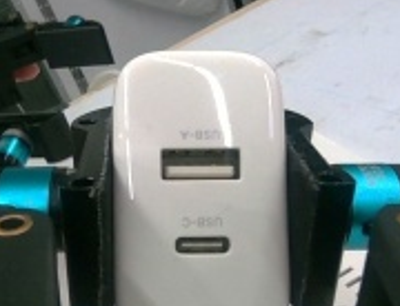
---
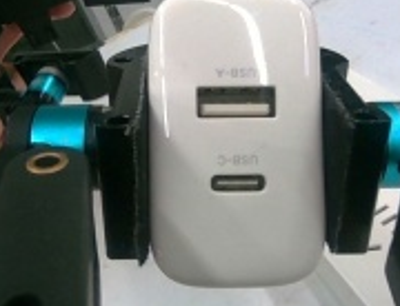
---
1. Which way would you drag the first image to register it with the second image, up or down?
up
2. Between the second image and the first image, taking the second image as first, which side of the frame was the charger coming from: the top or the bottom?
the top
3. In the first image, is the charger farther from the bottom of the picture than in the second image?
no
